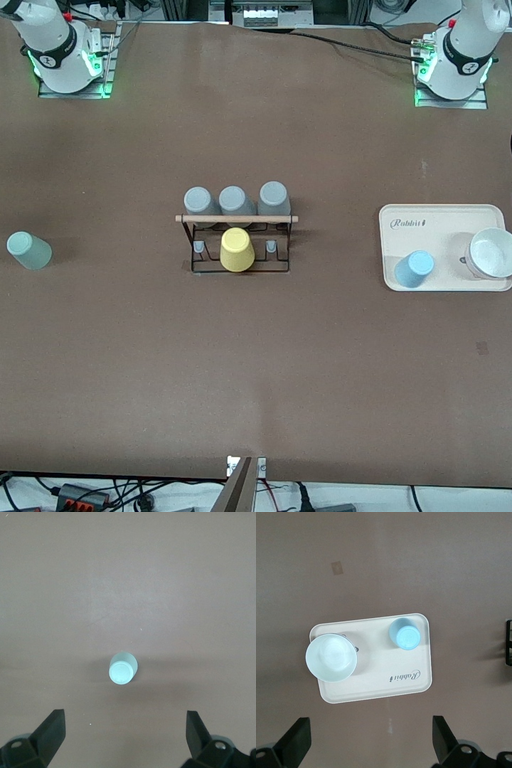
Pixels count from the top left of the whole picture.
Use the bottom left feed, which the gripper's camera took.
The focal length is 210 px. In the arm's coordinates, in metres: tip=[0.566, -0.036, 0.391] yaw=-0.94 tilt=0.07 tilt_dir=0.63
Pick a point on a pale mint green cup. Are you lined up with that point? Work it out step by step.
Pale mint green cup: at (124, 668)
Spot straight below the gripper: (136, 656)
Gap right in the picture ≈ -0.027 m
Gap up in the picture ≈ -0.017 m
Picture right, in the arm's axes = (cos(yaw), sin(yaw)) = (cos(-0.94), sin(-0.94)) = (0.590, -0.808)
Picture up, in the arm's axes = (-sin(yaw), cos(yaw)) = (0.808, 0.590)
Move = gap right · picture right + gap up · picture up = -0.027 · (0.590, -0.808) + (-0.017) · (0.808, 0.590) = (-0.030, 0.012) m
New position = tip + move = (0.566, -0.036) + (-0.030, 0.012) = (0.536, -0.024) m
Length of the move = √((-0.030)² + 0.012²) = 0.032 m
Lined up (within 0.02 m)? 0.032 ≥ 0.02, so no
